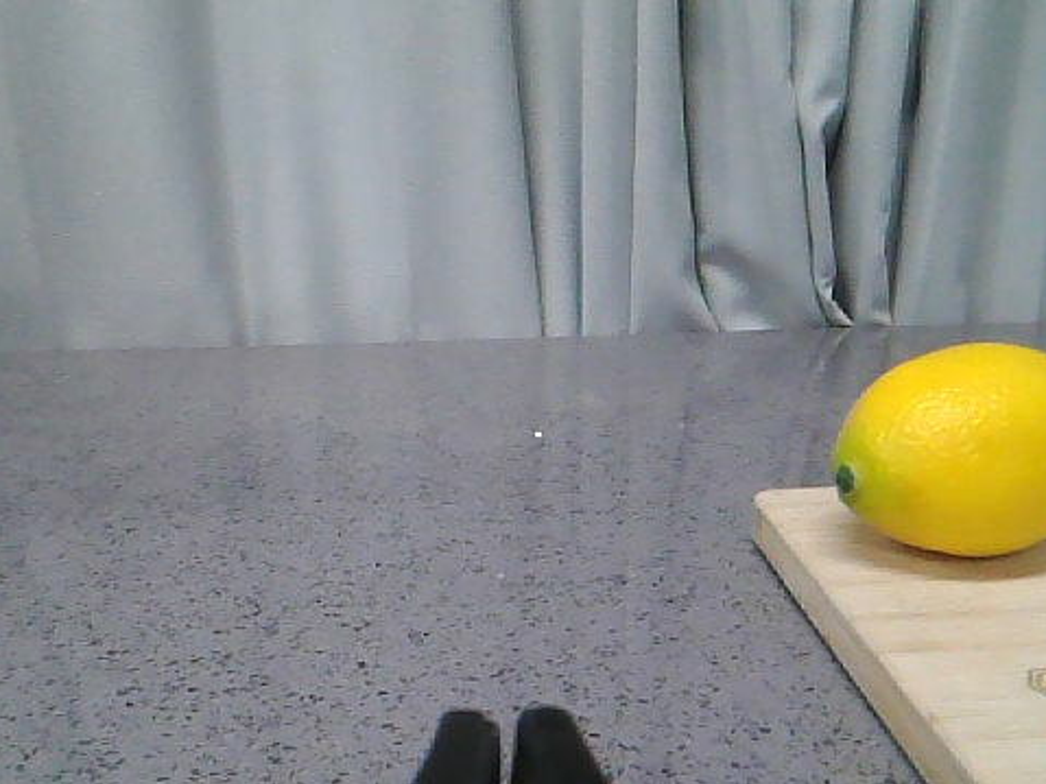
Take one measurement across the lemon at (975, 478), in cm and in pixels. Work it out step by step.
True size: about 6.5 cm
Edges: (975, 343), (975, 555)
Size in pixels = 555 - 343 = 212 px
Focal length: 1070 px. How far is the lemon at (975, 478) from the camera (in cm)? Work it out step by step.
Depth = focal length * true size / size in pixels = 1070 * 6.5 / 212 = 32.8 cm
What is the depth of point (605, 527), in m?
0.41
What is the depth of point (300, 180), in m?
0.68
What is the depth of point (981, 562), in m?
0.34
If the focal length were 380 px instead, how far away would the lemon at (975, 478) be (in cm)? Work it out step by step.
Depth = focal length * true size / size in pixels = 380 * 6.5 / 212 = 11.7 cm
